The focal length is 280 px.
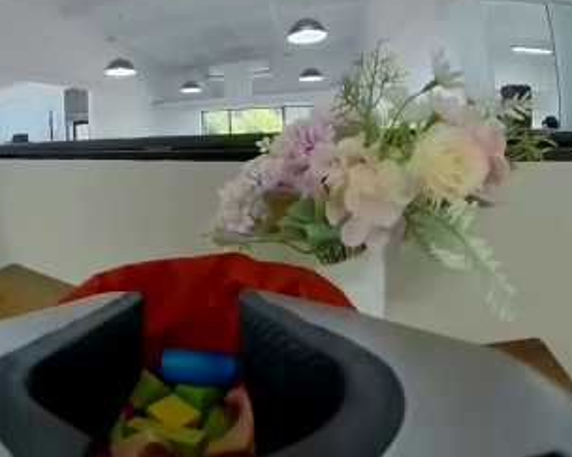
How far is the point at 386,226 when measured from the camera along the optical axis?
171mm

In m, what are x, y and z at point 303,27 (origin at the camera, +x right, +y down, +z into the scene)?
(0.379, -2.479, 3.108)

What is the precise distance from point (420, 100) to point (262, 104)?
5.838m

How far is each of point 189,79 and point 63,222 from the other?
5.869 meters

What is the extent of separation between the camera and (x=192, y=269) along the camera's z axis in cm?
21.7

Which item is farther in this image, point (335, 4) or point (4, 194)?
point (335, 4)

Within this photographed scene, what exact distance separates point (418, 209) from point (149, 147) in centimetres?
38.7

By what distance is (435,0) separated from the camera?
2229 mm

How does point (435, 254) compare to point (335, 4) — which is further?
point (335, 4)

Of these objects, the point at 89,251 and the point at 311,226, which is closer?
the point at 311,226

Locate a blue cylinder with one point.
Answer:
(200, 367)

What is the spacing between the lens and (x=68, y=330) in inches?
2.41

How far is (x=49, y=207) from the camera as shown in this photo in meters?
0.427

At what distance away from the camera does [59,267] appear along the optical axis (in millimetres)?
463

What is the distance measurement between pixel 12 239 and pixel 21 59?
4.660 meters

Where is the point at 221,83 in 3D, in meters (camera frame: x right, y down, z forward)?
(-1.237, -2.999, 5.310)

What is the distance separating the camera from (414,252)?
1.241 ft

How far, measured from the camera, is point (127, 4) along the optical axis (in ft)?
9.823
